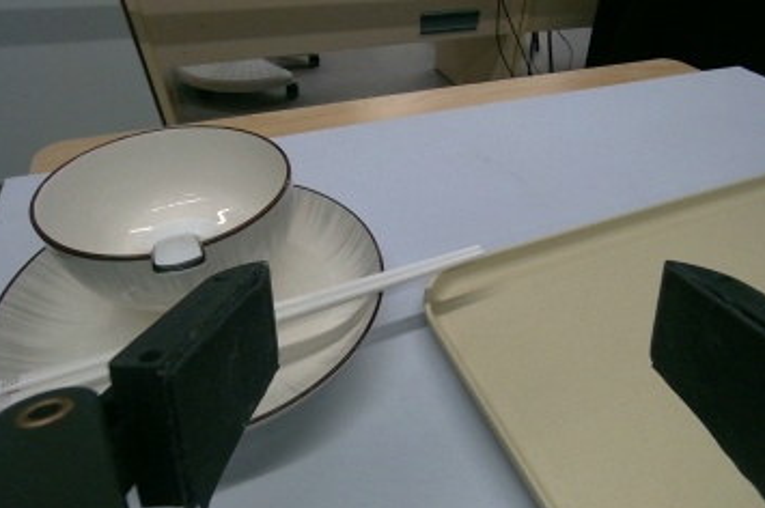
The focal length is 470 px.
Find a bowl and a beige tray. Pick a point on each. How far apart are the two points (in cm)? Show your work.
Bowl: pixel (162, 209), depth: about 26.4 cm
Beige tray: pixel (541, 311), depth: about 27.0 cm
Difference in the image plane: about 22.4 cm
Depth difference = 27.0 - 26.4 = 0.6 cm
Straight-line distance = sqrt(difference in the image plane^2 + depth difference^2) = sqrt(22.4^2 + 0.6^2) = 22.4 cm
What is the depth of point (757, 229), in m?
0.342
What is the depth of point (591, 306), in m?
0.274
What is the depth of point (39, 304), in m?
0.231
